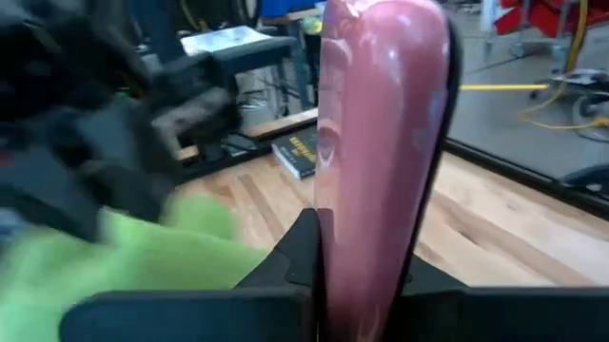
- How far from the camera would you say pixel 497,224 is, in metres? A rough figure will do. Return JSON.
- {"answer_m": 0.37}
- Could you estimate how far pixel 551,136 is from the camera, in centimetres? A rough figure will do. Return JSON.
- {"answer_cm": 215}
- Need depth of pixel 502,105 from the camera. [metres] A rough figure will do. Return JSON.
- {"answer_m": 2.73}
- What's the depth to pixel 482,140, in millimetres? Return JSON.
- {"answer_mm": 2277}
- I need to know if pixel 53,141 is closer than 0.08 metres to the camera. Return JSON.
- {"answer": false}
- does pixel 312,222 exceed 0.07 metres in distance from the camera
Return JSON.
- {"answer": true}
